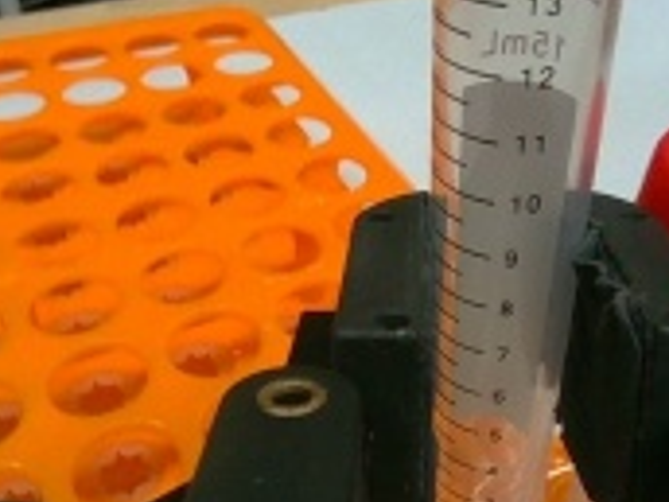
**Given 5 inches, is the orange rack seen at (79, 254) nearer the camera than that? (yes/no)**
no

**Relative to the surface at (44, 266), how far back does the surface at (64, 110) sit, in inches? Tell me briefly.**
Roughly 2.0 inches farther from the camera.

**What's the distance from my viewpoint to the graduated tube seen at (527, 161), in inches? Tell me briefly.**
Somewhere near 2.7 inches.

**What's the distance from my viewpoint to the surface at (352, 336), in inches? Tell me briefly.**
2.9 inches from the camera.

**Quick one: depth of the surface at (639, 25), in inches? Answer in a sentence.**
It's about 15.9 inches away.

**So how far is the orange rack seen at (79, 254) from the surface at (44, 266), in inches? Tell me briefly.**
Just about 0.3 inches.

